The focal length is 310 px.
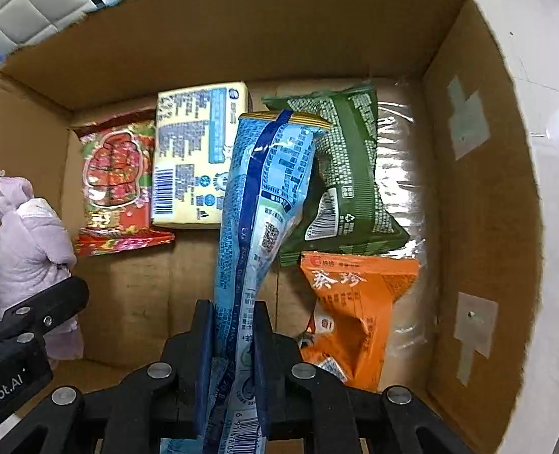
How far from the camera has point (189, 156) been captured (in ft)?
0.578

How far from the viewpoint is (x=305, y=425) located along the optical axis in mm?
63

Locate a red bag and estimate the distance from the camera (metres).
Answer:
(115,180), 0.196 metres

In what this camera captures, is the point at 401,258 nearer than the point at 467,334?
No

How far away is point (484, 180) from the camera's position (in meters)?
0.142

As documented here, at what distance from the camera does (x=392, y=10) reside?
14.0cm

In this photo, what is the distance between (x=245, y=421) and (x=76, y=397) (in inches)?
2.54

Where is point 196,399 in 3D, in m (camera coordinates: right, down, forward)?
(-0.019, 0.042, 0.066)

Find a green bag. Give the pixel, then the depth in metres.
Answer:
(348, 169), 0.166 metres

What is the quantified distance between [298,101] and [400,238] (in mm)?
104

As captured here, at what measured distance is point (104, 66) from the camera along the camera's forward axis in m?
0.176

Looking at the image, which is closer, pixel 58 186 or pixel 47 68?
pixel 47 68

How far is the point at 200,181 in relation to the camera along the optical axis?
176mm

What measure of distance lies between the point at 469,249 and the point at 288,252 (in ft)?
0.361

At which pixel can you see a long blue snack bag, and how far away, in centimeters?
(262, 210), 11.9 centimeters

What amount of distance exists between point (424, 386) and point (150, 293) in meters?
0.219

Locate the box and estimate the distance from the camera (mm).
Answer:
[480,210], 148 mm

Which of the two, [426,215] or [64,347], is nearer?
[64,347]

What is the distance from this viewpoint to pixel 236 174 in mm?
123

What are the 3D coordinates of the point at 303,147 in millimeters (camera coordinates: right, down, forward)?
(11, -34, 132)

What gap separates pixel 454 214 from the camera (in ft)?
0.583

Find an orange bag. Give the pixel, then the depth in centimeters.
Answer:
(353, 306), 16.1 centimeters

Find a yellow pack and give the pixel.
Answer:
[192, 154]
